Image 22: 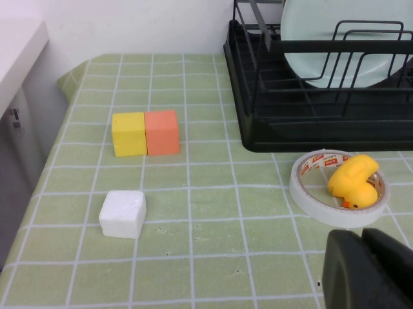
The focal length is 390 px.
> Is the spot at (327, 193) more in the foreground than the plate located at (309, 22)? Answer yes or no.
yes
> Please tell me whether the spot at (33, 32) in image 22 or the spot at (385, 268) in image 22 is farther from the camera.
the spot at (33, 32) in image 22
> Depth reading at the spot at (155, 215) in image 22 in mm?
about 388 millimetres
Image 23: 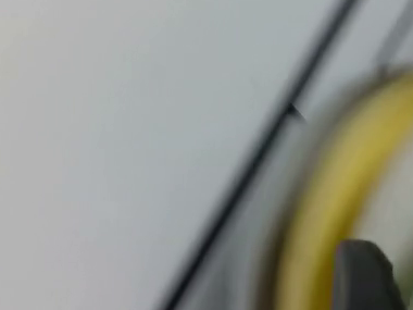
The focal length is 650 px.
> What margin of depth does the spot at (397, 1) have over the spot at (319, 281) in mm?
about 155 millimetres
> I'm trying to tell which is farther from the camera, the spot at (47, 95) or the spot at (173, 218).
the spot at (173, 218)
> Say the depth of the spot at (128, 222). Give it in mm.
about 320 millimetres
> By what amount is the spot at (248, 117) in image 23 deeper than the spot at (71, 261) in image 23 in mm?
about 50 millimetres
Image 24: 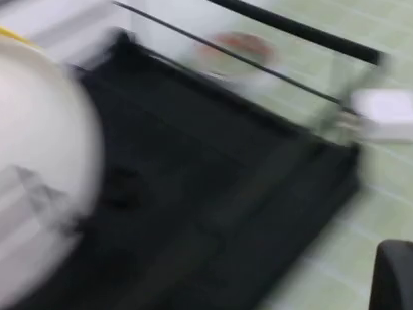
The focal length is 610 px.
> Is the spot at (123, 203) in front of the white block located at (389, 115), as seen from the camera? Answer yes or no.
yes
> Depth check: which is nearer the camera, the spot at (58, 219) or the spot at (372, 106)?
the spot at (58, 219)
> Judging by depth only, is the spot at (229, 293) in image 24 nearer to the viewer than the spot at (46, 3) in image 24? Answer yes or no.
yes
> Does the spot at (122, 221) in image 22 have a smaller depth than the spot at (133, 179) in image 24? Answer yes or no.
yes
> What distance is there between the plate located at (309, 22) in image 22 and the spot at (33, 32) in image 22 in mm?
about 414 millimetres
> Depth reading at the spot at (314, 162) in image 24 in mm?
about 540 millimetres
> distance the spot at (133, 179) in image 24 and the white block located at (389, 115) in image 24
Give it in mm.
about 271 millimetres
